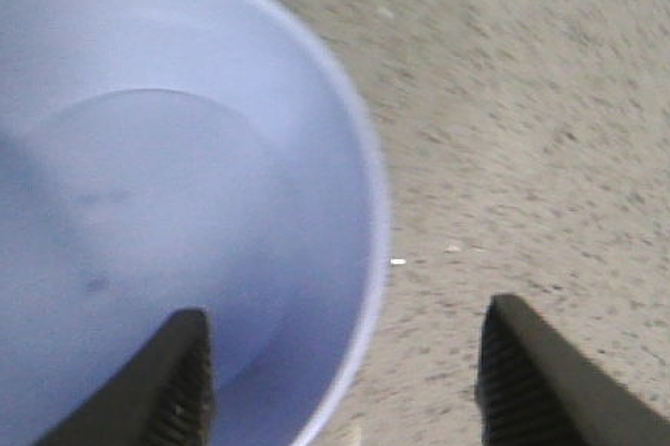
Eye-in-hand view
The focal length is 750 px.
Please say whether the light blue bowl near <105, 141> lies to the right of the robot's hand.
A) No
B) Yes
A)
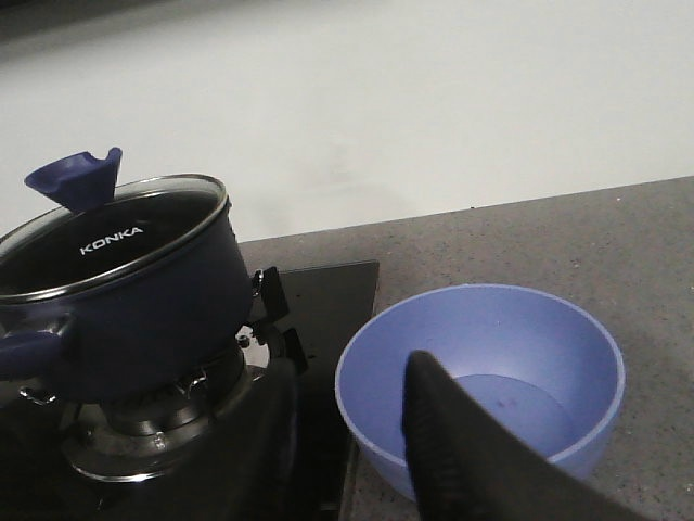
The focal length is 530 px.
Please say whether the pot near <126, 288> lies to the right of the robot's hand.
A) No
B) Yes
A)
